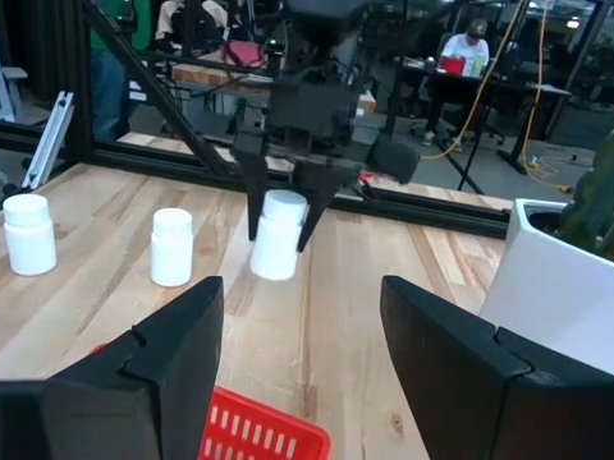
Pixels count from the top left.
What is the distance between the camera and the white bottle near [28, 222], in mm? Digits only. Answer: 376
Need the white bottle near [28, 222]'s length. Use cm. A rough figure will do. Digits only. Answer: 8
